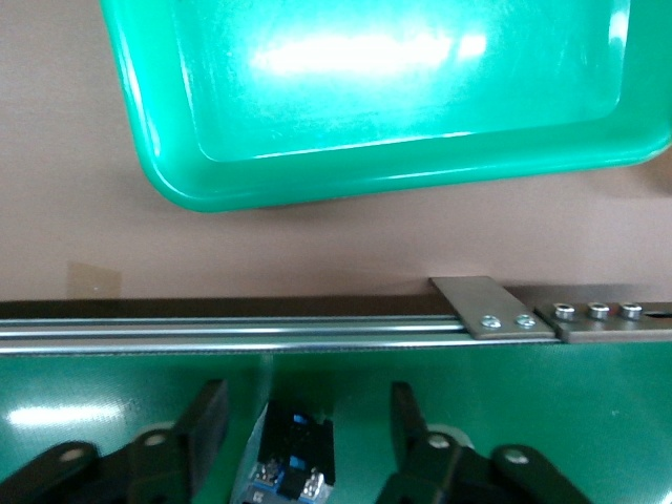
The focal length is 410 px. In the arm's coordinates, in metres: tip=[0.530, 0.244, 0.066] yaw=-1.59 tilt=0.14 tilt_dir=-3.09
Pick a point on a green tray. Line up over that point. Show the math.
Green tray: pixel (265, 102)
Spot straight below the gripper: (312, 397)
Error right in the picture ≈ -0.022 m
Error up in the picture ≈ 0.121 m
Picture right, in the arm's axes = (cos(yaw), sin(yaw)) = (cos(-1.59), sin(-1.59)) = (-0.019, -1.000)
Picture up, in the arm's axes = (-sin(yaw), cos(yaw)) = (1.000, -0.019)
Move = error right × picture right + error up × picture up = -0.022 × (-0.019, -1.000) + 0.121 × (1.000, -0.019) = (0.121, 0.020) m
Target = tip + move = (0.530, 0.244) + (0.121, 0.020) = (0.651, 0.264) m
Length of the move = √(0.121² + 0.020²) = 0.123 m
Lined up before the move (within 0.02 m)? 0.123 ≥ 0.02, so no
